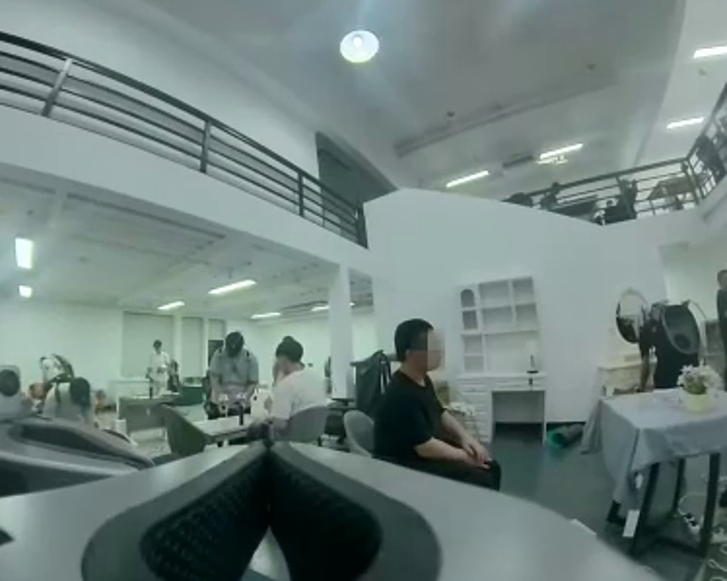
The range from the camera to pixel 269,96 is 173 in.
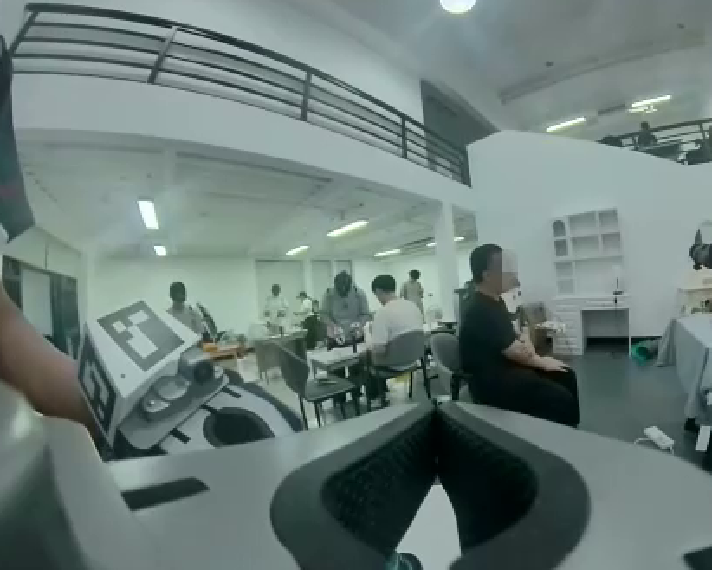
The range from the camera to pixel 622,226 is 97 in.
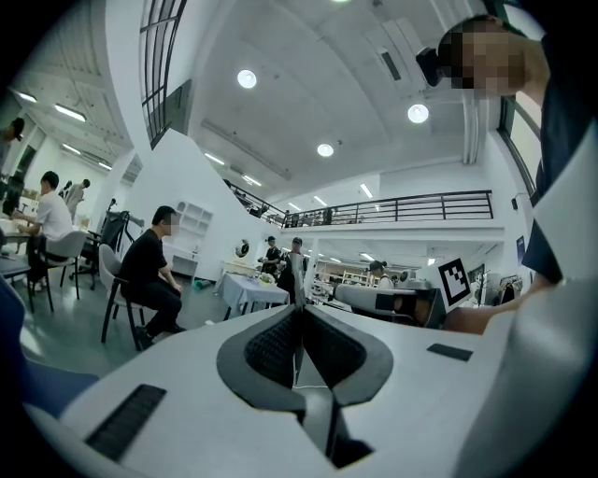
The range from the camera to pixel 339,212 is 250 in.
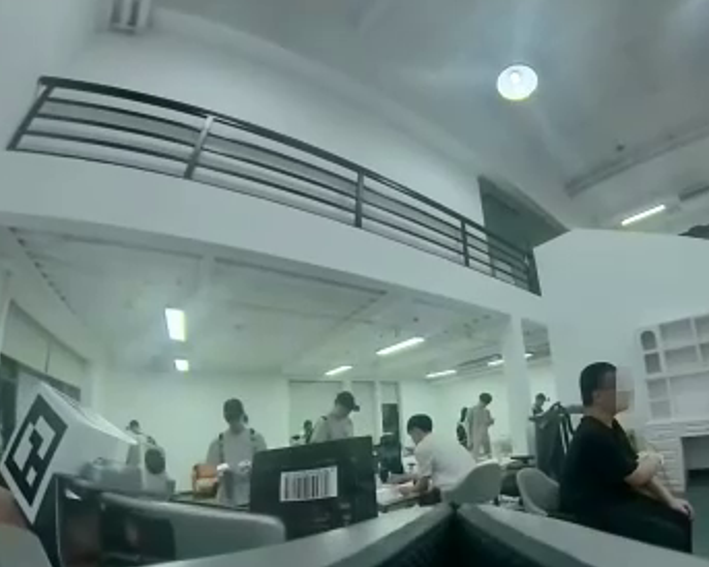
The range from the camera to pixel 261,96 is 150 in.
